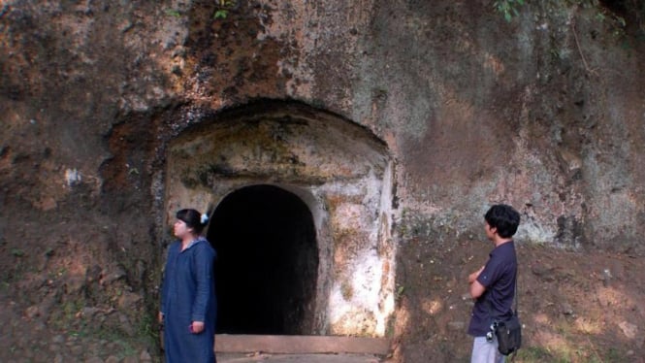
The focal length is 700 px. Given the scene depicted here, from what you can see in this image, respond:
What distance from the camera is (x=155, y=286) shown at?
5.51 meters

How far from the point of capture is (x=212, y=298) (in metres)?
4.50

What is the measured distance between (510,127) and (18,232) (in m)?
4.18

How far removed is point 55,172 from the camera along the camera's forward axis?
5.32 meters

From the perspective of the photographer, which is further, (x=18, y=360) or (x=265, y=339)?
(x=265, y=339)

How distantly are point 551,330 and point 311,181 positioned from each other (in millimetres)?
2476

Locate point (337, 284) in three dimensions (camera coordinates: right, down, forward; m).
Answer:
(0.13, 0.95, 6.44)

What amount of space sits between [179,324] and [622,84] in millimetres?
4722

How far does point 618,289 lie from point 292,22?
3.59m

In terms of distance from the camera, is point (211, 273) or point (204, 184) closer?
point (211, 273)

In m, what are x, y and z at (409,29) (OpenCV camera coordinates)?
(0.77, -1.33, 6.16)

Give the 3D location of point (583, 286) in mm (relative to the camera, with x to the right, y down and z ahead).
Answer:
(2224, 897, 5977)

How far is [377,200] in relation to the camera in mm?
6496

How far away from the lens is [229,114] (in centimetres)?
591

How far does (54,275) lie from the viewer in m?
5.03

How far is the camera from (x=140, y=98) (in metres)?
5.56

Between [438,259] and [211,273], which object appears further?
[438,259]

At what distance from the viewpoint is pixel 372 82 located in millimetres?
6062

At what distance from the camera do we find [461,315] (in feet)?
18.7

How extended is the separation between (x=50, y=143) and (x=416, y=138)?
2995mm

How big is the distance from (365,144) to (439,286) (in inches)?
56.1
